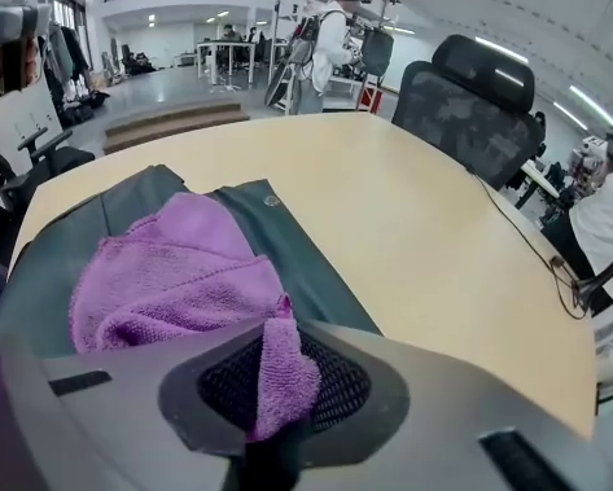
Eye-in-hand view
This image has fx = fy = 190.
> Looking at this photo, would you say pixel (320, 165) is nearer to the camera than pixel (248, 228)?
no
> what is distance of the backpack at (315, 284) to the camera
No need to be exact. Reply in plain English.
Looks like 7in.
> Give the depth of pixel (439, 184) relative to the camera. No need to be exact. Reply in plain English.
It's about 15in away.
> For my depth test, please say which of pixel (420, 191) and pixel (398, 270) is the farther object. Reply in plain English.
Pixel (420, 191) is the more distant one.
